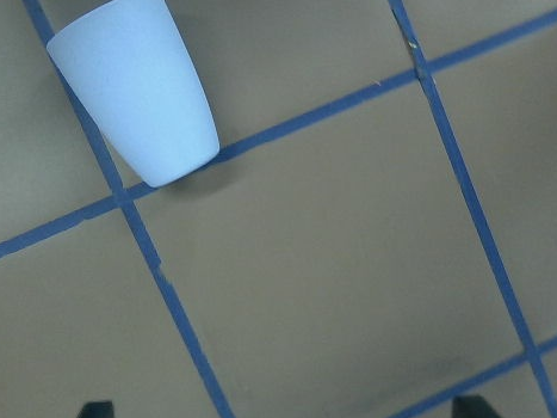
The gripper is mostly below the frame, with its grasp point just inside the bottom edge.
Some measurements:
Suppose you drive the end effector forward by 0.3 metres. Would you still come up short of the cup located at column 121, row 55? no
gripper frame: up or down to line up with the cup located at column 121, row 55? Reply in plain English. In the gripper's frame, pointing straight at the cup located at column 121, row 55 requires the gripper to move up.
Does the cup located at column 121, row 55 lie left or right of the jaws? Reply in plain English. To bring the tool in line with the cup located at column 121, row 55, nudge it left.
